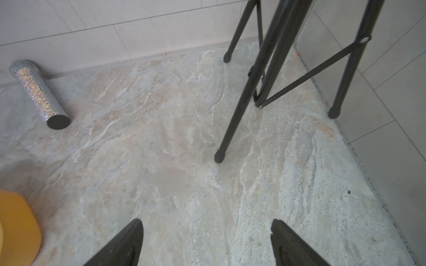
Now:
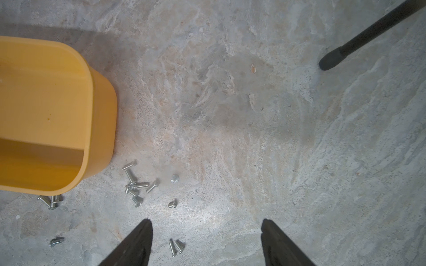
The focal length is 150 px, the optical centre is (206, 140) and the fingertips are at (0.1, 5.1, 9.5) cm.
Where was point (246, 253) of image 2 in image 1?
out of view
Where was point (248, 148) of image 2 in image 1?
[182, 246]
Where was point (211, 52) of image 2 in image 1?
[138, 175]
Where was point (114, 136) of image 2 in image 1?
out of view
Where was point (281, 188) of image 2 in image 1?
out of view
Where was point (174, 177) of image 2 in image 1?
out of view
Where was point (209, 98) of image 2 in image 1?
[141, 211]
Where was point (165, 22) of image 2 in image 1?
[101, 164]
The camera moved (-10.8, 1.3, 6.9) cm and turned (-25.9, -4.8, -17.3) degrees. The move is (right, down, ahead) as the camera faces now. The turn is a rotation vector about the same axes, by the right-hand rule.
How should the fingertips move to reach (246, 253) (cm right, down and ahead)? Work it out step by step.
Match in image 1: out of view, so can't triangulate
Depth by eye ≈ 22.8 cm
Right of the camera ≈ 6.2 cm
Down from the camera ≈ 16.1 cm
Offset = (right, down, depth) - fingertips = (6.2, 16.1, 22.8) - (0.1, 5.1, 9.5) = (6.1, 11.0, 13.3) cm
Between the fingers? no
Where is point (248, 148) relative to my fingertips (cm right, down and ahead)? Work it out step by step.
Match in image 1: (182, 246)
Lens distortion: small
With the camera's turn undone = (182, 246) rotated by (25.9, 4.8, 17.3) degrees = (182, 157)
Shift in x = 182 - 248 = -66 px
Pixels from centre = 182 - 206 = -24 px
Depth = (focal length * move right - pixels from centre * move ahead) / shift = (150 * (-10.8) - (-24) * 6.9) / (-66) = (-1620 - (-165.6)) / (-66) = -1454.4 / (-66) = 22.0 cm
Right of the camera = (x - centre x) * depth / focal length = (248 - 206) * 22.0 / 150 = 6.2 cm
Down from the camera = (y - centre y) * depth / focal length = (148 - 140) * 22.0 / 150 = 1.2 cm
Offset = (right, down, depth) - fingertips = (6.2, 1.2, 22.0) - (0.1, 5.1, 9.5) = (6.1, -3.9, 12.5) cm
Between the fingers? no
